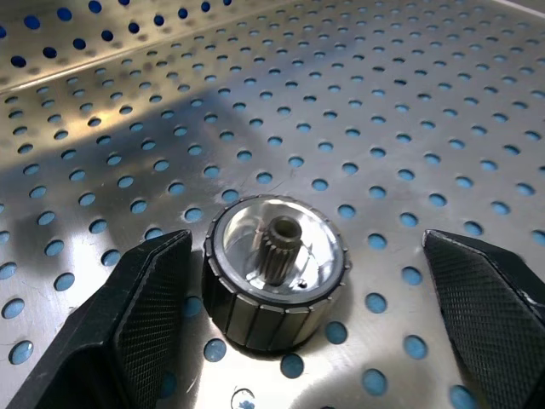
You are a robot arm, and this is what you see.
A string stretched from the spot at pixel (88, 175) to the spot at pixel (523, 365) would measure 14 centimetres.
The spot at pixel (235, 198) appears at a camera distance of 12 centimetres.
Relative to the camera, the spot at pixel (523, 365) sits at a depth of 6 centimetres.
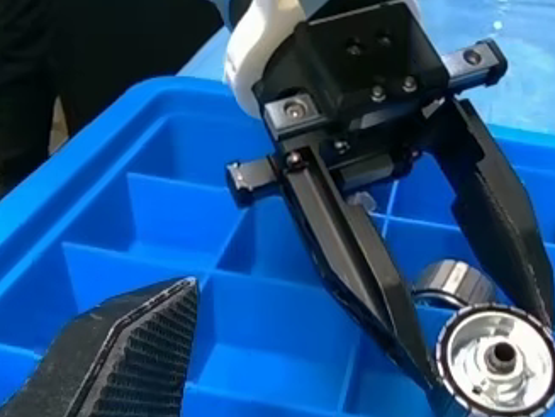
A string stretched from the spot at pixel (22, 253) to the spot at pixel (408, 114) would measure 13 centimetres.
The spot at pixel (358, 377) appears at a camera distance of 22 centimetres.
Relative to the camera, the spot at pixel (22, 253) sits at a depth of 22 centimetres.
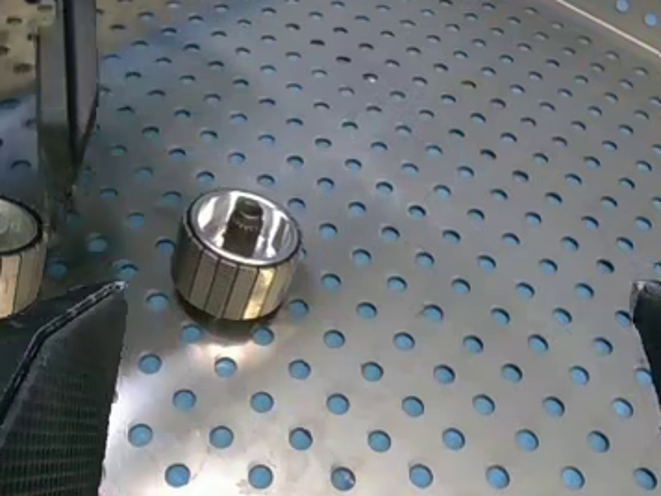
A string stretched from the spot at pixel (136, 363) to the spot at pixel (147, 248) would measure 4 centimetres.
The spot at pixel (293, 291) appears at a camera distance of 23 centimetres.
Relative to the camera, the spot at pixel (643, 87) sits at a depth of 33 centimetres.
